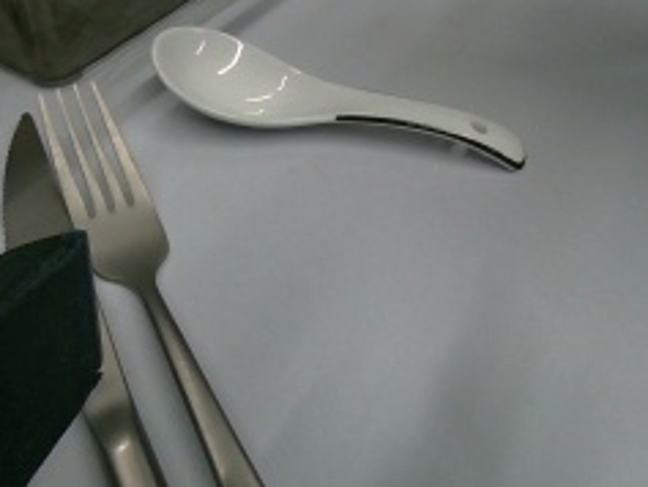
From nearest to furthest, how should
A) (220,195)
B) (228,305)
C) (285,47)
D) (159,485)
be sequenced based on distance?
(159,485), (228,305), (220,195), (285,47)

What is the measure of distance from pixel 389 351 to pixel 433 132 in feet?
0.272

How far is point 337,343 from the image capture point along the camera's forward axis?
163 millimetres

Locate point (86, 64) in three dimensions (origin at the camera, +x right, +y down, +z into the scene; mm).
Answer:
(-91, -68, 224)

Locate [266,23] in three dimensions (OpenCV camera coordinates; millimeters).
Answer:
(-25, -97, 257)

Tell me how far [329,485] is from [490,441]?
0.137 feet

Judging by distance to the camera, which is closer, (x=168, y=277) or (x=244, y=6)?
(x=168, y=277)

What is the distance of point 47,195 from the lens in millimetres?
183

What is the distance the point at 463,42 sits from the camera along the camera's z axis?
0.858 feet

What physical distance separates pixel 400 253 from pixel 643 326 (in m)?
0.075

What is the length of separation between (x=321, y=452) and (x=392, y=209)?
8.3 cm

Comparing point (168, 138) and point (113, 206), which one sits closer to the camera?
point (113, 206)

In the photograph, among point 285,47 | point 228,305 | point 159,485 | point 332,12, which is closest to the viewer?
point 159,485

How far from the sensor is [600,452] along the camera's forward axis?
0.490 feet

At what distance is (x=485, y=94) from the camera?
0.783 feet

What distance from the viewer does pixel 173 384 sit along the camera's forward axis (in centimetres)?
15.2

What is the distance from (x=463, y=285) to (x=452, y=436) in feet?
0.153

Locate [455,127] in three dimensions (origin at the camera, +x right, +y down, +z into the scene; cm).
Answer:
(4.6, -4.1, 20.5)

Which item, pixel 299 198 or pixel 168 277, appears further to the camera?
pixel 299 198

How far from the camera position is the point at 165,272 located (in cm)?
17.2

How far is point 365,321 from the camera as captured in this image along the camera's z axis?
6.60 inches

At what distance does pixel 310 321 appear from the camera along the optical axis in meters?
0.166

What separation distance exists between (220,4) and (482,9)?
12.5 centimetres
